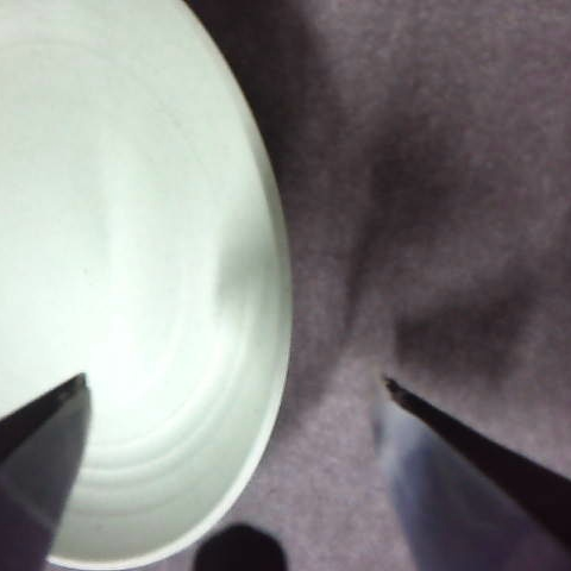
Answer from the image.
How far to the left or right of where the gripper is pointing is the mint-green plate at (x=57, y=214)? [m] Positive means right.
-0.06
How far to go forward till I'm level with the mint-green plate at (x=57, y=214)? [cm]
6
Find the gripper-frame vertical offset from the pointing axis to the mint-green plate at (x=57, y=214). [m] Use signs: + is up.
0.03
